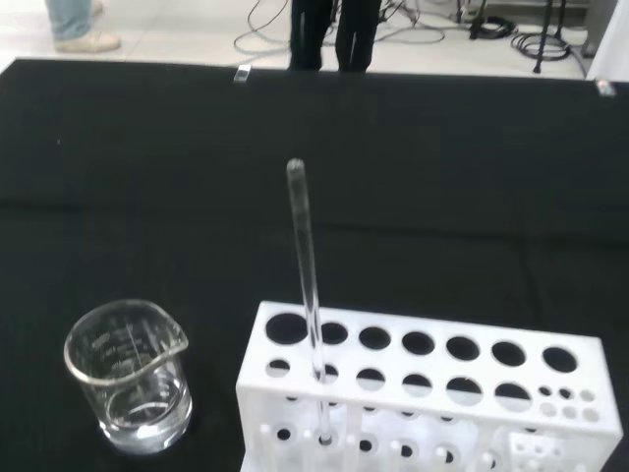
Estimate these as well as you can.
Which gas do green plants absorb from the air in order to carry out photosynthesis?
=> Green plants absorb carbon dioxide for photosynthesis.
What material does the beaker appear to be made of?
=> Clear glass
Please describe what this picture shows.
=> The picture shows a transparent beaker beside a white rack with round holes holding a clear rod, all on a black surface, with the legs of people and some cables visible on the floor beyond.
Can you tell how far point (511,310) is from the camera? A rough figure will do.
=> The depth is 53 centimeters.
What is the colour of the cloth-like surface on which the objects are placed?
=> The surface is black.
